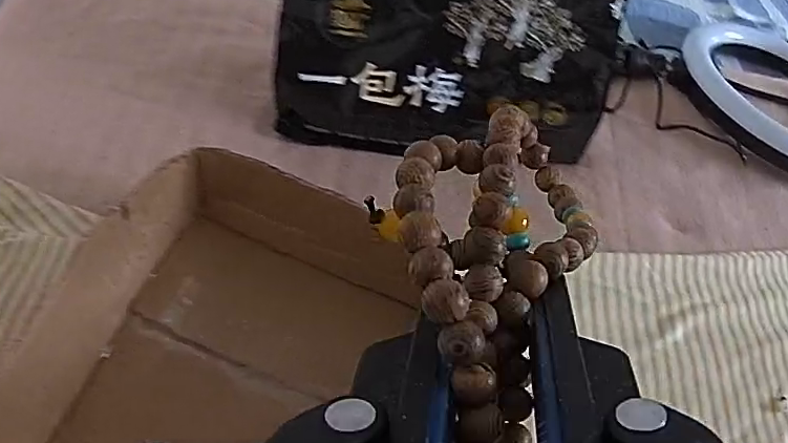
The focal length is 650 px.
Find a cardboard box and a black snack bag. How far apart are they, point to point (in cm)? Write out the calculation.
Cardboard box: at (222, 304), depth ≈ 33.1 cm
Black snack bag: at (403, 39), depth ≈ 43.2 cm
Difference in the image plane ≈ 18.2 cm
Depth difference = 43.2 - 33.1 = 10.1 cm
Distance = sqrt(difference in the image plane^2 + depth difference^2) = sqrt(18.2^2 + 10.1^2) = 20.8 cm
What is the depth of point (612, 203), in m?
0.487
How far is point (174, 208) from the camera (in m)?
0.340
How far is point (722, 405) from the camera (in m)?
0.368
